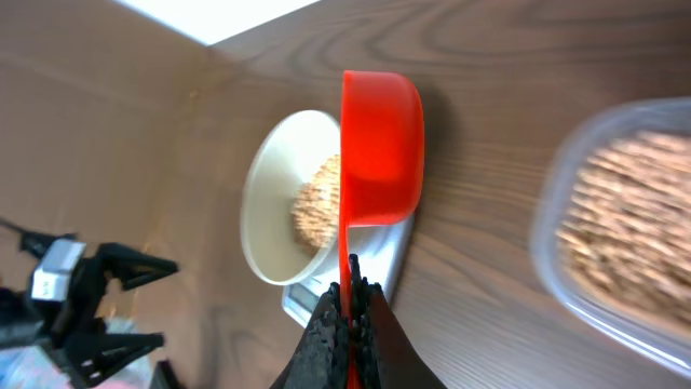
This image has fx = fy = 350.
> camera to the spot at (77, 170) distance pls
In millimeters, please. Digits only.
852
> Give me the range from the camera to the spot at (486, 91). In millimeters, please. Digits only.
318
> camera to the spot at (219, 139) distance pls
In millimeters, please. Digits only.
768
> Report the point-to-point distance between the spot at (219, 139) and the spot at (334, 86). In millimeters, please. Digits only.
377
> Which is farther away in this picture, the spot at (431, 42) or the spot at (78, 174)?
spot at (78, 174)
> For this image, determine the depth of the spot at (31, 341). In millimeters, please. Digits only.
333
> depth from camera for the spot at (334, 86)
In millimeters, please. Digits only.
495
